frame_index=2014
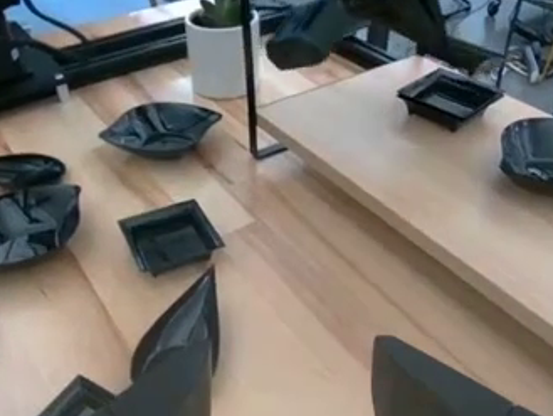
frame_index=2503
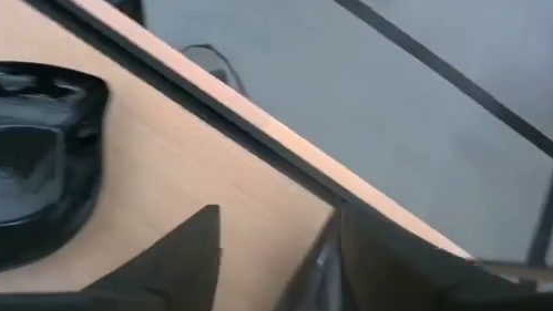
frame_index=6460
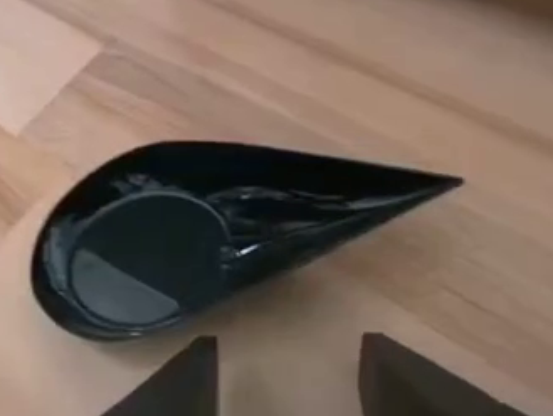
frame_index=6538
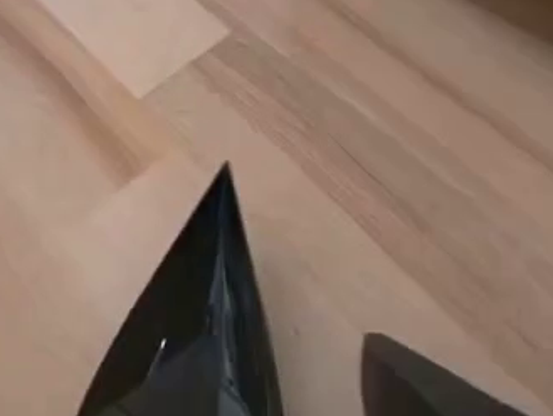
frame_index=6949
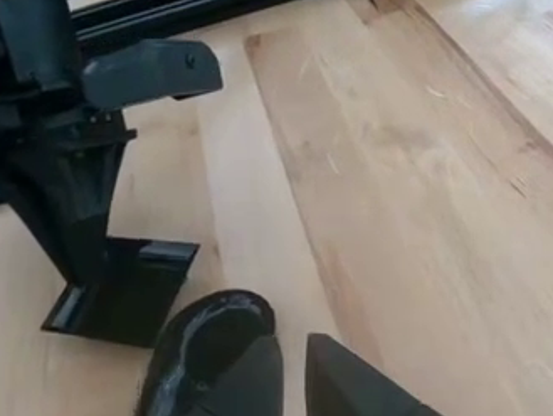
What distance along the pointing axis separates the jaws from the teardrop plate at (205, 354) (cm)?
10.9

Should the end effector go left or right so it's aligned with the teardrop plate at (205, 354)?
left

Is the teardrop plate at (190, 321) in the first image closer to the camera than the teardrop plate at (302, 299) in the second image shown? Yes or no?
no

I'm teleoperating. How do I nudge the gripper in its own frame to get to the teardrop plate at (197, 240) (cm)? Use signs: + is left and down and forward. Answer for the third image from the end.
[2.0, -2.1, 1.2]

